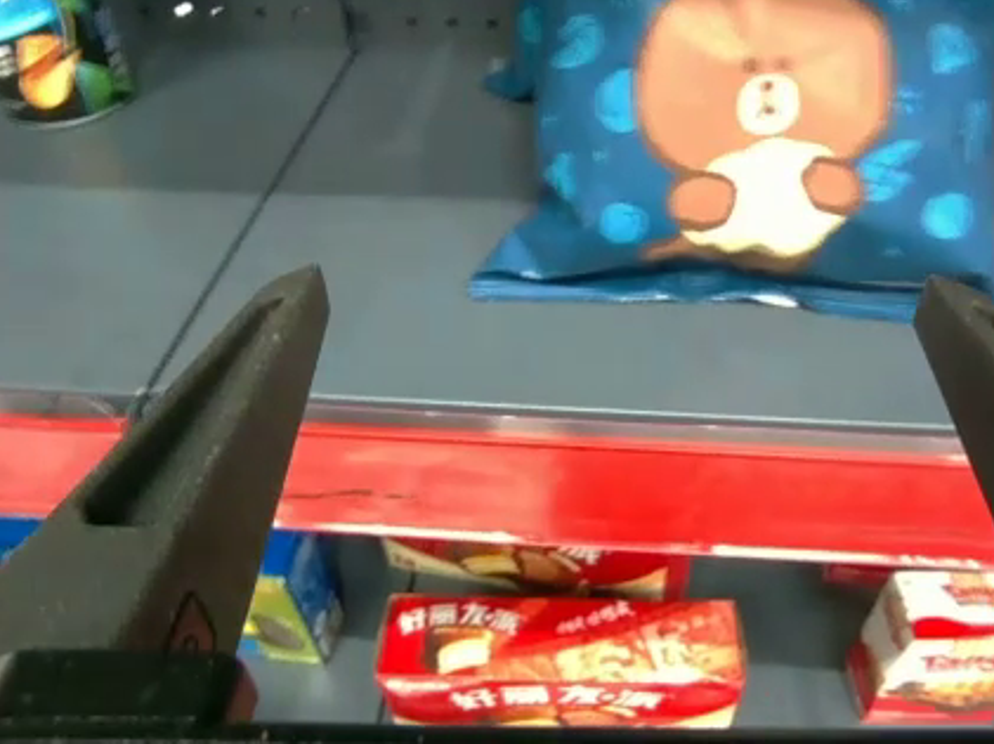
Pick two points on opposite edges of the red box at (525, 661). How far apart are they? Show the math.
True size: about 24.3 cm
Endpoints: (378, 659), (744, 664)
Size in pixels = sqrt((744 - 378)^2 + (664 - 659)^2) = 366 px
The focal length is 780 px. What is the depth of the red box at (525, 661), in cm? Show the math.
Distance = focal length * true size / size in pixels = 780 * 24.3 / 366 = 51.8 cm
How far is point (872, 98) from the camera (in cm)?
25.7
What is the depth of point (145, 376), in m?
0.283
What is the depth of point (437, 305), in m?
0.309
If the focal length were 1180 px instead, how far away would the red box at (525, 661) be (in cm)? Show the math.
Distance = focal length * true size / size in pixels = 1180 * 24.3 / 366 = 78.3 cm
